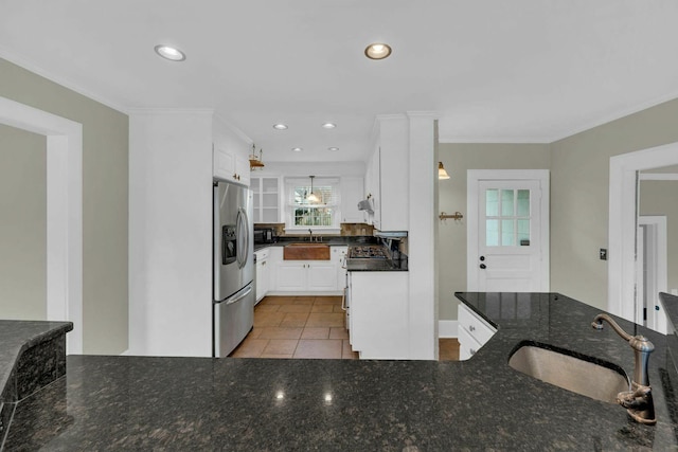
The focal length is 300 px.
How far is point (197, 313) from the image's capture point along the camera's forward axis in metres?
2.62

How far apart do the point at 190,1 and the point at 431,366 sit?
1734mm

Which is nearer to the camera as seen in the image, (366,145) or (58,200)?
(58,200)

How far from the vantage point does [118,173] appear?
2.49 m

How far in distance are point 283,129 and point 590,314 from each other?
2.88 meters

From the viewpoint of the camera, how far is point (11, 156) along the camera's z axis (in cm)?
219

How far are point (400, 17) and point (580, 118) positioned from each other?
2.40 m

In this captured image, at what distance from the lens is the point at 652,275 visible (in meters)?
3.04

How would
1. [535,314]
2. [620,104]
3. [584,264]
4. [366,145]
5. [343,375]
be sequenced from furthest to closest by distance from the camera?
[366,145], [584,264], [620,104], [535,314], [343,375]

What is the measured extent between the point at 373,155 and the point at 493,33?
195 centimetres

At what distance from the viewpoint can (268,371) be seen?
37.4 inches

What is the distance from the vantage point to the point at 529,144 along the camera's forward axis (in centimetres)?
346

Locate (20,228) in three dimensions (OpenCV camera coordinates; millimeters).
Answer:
(-2385, 16, 2250)

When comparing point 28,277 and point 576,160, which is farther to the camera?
point 576,160

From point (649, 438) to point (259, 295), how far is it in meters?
4.41

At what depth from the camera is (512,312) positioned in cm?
149

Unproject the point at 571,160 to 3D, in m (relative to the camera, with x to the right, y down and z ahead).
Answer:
(2.47, -0.70, 3.19)

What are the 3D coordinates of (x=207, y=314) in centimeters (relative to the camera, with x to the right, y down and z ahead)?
(-115, 78, 262)

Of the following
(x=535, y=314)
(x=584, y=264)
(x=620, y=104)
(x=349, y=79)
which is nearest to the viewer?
(x=535, y=314)

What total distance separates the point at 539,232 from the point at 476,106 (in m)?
1.88

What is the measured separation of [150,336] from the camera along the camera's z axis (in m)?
2.62

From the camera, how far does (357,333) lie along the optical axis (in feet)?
8.91

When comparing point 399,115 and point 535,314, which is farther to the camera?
point 399,115
